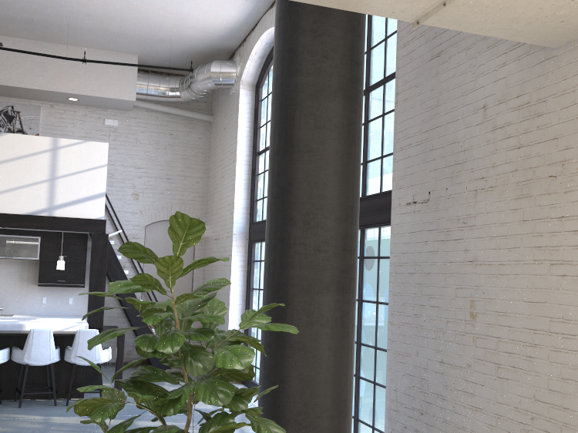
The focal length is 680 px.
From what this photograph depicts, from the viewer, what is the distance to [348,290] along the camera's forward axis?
3.70 m

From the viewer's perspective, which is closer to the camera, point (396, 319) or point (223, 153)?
point (396, 319)

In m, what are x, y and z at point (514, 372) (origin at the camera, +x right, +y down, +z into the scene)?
(1.30, 0.90, 3.89)

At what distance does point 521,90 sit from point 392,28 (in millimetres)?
2712

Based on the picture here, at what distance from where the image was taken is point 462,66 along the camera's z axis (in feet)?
15.3

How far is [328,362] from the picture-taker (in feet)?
11.8

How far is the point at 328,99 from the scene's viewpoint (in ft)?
12.1

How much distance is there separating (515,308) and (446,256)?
839mm

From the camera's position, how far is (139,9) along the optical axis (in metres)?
9.89

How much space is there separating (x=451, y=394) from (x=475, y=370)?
0.34 m

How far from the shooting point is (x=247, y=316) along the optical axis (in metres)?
1.57

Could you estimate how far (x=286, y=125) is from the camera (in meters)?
3.74

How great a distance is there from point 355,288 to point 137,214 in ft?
30.7

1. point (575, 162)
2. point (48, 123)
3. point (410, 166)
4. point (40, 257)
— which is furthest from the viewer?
point (48, 123)

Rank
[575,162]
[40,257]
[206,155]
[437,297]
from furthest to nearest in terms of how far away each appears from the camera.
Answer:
1. [206,155]
2. [40,257]
3. [437,297]
4. [575,162]

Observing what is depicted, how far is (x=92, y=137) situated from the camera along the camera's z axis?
40.8 feet

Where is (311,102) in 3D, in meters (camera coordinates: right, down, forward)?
(0.12, -0.62, 3.69)

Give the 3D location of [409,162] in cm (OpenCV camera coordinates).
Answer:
(94, -42, 530)

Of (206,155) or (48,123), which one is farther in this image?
(206,155)

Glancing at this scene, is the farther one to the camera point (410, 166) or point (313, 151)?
point (410, 166)

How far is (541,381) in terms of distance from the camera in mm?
3666

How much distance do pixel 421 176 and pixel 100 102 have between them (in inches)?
331

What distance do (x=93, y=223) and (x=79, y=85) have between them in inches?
122
